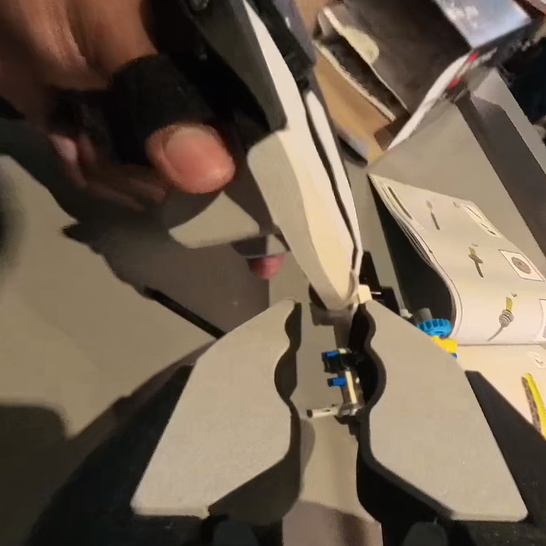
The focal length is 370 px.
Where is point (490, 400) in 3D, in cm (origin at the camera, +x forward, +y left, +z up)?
(7.6, -5.1, -3.0)

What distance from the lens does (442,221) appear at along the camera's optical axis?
30.1 centimetres

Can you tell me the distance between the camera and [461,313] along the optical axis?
0.22m

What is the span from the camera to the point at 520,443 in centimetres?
6.4

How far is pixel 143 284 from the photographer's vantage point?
0.660 feet

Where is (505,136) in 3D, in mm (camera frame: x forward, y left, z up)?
(502, -324, 181)

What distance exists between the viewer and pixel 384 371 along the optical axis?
88 mm

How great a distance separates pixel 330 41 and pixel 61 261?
0.36 metres

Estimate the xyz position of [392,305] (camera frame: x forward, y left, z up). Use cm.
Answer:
(19.7, -6.8, -2.0)

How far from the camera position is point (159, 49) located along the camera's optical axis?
0.14m

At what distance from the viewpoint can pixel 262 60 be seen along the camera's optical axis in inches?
4.55

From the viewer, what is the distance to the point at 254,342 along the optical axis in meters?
0.10

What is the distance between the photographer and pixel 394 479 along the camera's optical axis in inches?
2.37
